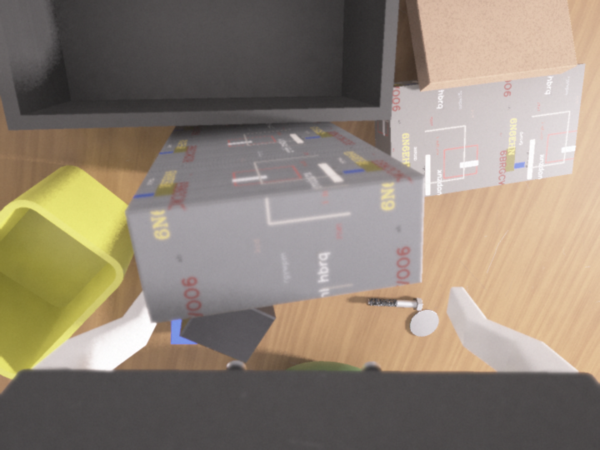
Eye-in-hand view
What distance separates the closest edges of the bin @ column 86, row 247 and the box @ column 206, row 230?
Around 4.1 cm
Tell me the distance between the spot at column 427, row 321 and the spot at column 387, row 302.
Around 4.5 cm
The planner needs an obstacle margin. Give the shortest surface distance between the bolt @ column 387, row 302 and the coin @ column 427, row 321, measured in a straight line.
Around 0.6 cm
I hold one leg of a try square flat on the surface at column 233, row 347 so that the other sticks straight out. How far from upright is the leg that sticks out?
Around 0°
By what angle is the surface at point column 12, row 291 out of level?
Around 90°
